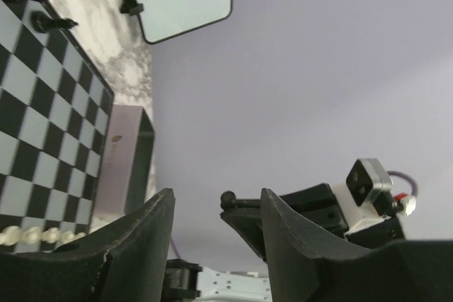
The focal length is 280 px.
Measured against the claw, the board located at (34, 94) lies left.
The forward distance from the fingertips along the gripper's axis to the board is 13.2 centimetres.
